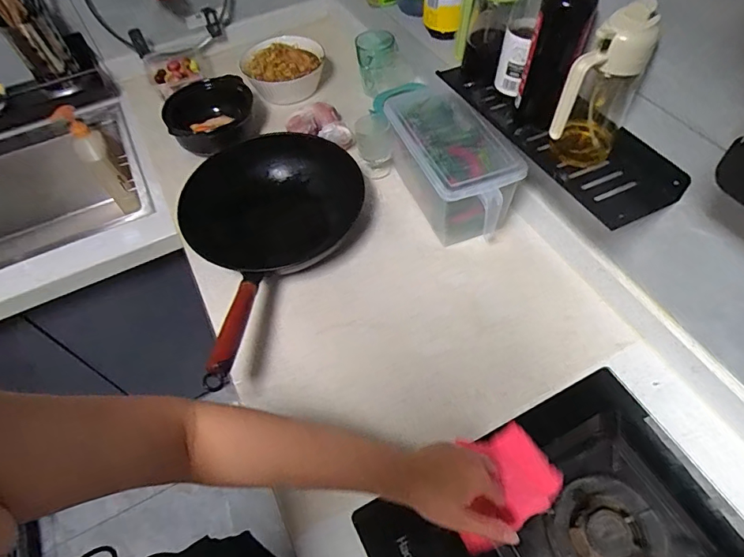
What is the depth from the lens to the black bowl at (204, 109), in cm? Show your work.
Opposite edges: (161, 112), (252, 112)
Real span parallel to the image plane ~ 19.9 cm
Apparent span = 252 - 161 = 91 px
Focal length ~ 460 px
Distance = focal length * real span / apparent span = 460 * 19.9 / 91 = 100.6 cm
